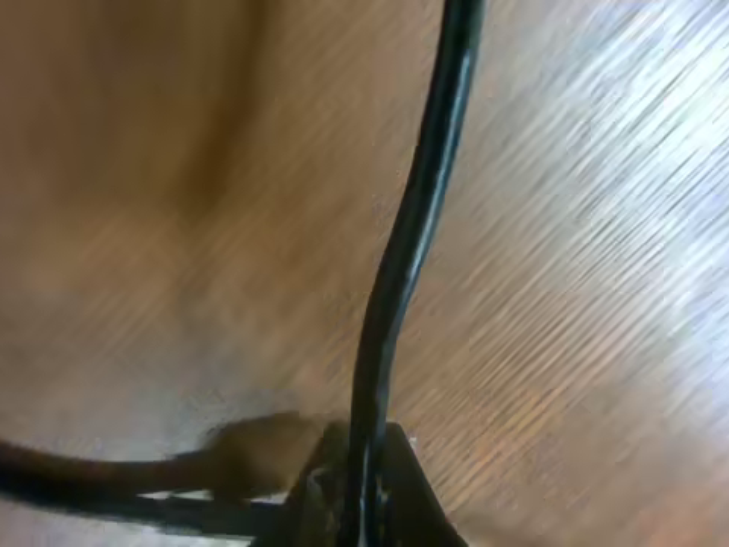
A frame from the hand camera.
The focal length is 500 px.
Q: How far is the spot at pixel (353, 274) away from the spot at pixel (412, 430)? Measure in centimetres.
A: I get 4.3cm.
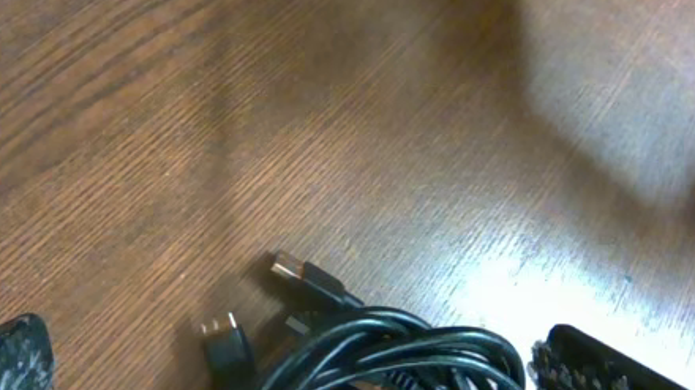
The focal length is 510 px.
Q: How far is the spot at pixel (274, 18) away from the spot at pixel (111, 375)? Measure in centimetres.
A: I get 16.9cm.
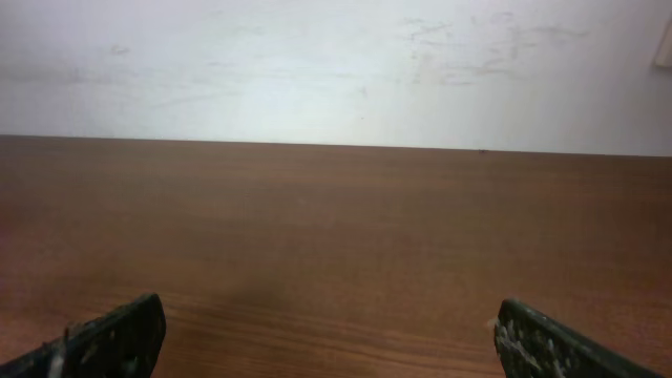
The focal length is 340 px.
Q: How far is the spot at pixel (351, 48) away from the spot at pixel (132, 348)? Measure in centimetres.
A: I get 54.9cm.
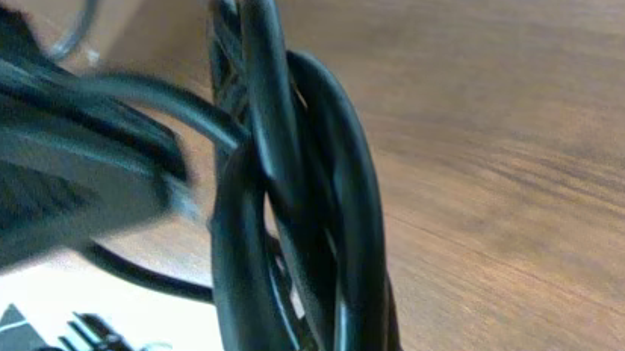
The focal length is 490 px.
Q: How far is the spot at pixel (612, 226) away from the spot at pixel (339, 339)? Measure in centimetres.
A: I get 36.3cm.
